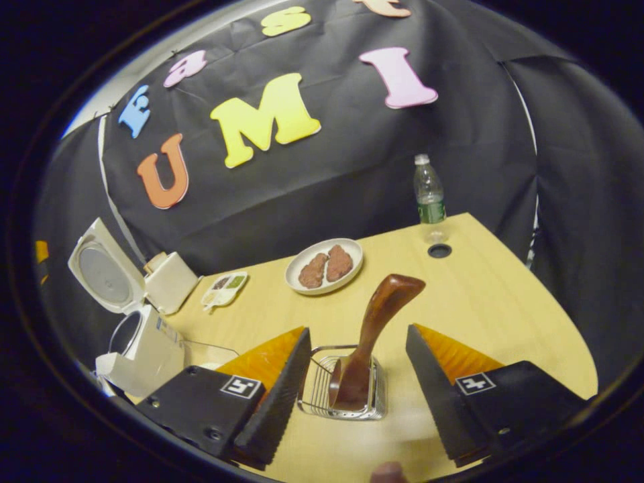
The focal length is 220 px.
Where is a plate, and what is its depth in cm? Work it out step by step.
Pixel: (348, 243)
Edges: (287, 283), (362, 250)
Apparent size = √((362 - 287)² + (283 - 250)²) = 82 px
Actual size ≈ 20.0 cm
Distance from the camera = focal length × actual size / apparent size = 220 × 20.0 / 82 = 53.7 cm
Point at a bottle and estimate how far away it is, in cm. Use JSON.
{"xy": [425, 180], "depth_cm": 40.9}
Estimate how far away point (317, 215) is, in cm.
67.5
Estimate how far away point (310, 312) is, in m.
0.40
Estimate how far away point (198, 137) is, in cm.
53.6
